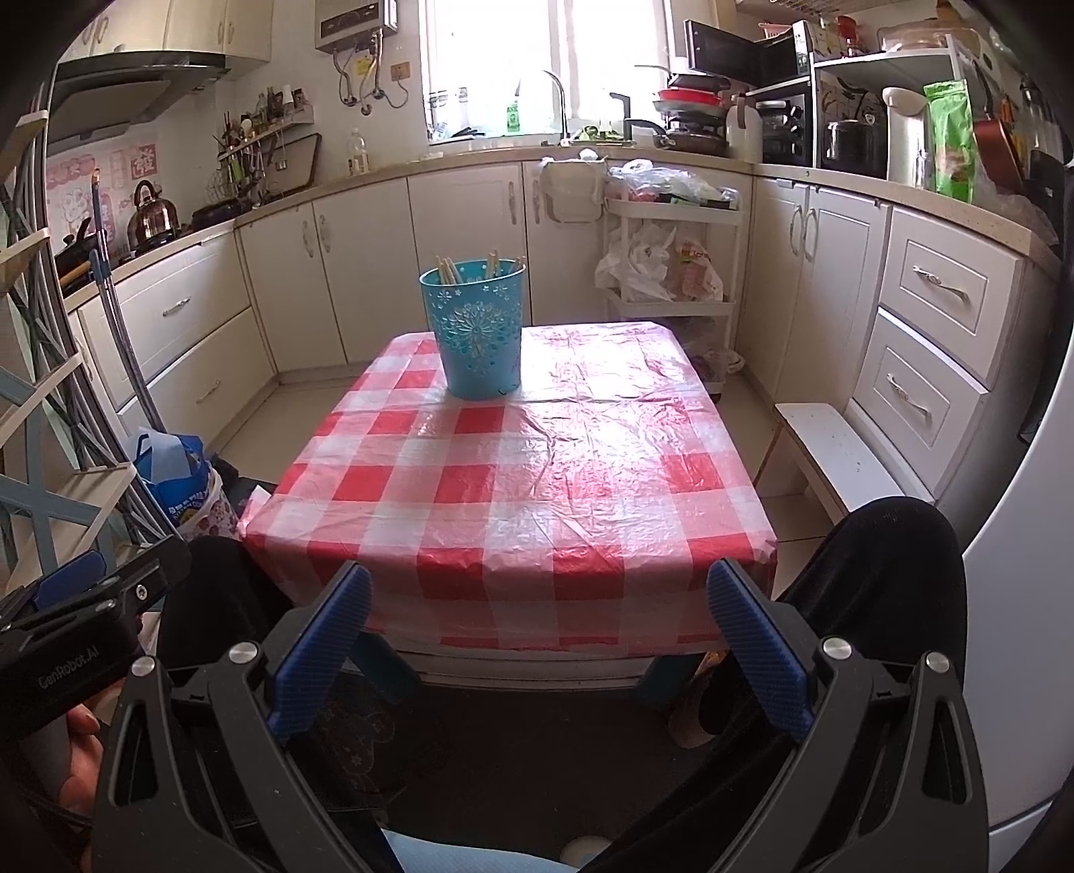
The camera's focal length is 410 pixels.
[request] Say the depth of the blue flower-cut bucket. Roughly is fine.
[reply] About 46 centimetres
[request] Would the blue flower-cut bucket go between two walls 6.8 centimetres apart?
[reply] No
